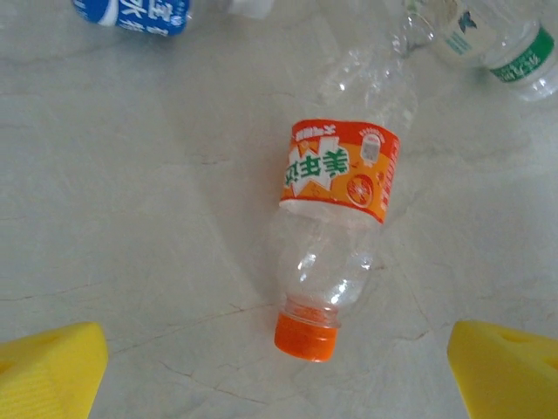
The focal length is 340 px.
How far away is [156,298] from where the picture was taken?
0.541 feet

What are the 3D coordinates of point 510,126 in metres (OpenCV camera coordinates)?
(0.203, -0.072, 0.290)

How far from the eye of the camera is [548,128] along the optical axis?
0.312m

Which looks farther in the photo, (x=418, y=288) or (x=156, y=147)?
(x=418, y=288)

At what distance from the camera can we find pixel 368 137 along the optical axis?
15.4cm

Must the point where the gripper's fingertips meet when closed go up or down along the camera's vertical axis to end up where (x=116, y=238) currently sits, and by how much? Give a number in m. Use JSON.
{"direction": "up", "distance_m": 0.022}

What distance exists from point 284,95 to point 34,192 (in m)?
0.141

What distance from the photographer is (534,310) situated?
271 millimetres

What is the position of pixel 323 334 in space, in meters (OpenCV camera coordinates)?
(0.023, 0.058, 0.160)

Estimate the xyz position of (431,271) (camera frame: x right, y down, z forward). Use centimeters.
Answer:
(10.8, 4.2, 23.4)

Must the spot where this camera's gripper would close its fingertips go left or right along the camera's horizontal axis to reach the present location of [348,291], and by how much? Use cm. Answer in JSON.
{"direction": "right", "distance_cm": 3.9}

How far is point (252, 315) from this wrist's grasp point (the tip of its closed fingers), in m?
0.092

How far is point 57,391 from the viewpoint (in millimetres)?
74

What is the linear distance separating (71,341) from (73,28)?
157mm

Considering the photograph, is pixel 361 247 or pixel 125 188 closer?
pixel 125 188

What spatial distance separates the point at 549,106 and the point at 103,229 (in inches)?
15.27

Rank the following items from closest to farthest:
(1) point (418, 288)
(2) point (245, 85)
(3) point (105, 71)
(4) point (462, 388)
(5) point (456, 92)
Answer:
(4) point (462, 388), (3) point (105, 71), (2) point (245, 85), (1) point (418, 288), (5) point (456, 92)

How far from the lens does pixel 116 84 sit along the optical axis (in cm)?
17.1

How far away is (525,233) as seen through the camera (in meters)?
0.279

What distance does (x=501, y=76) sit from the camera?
26.4 centimetres

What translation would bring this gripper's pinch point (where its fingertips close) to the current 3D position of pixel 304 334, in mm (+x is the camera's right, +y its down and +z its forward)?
(13, 22, 65)

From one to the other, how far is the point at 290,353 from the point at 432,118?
0.200 m

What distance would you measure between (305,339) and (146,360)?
75 millimetres

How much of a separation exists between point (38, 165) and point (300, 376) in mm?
168

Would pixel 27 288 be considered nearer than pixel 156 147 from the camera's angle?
Yes

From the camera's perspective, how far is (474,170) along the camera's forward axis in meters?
0.265

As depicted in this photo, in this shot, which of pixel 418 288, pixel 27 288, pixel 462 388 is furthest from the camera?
pixel 418 288
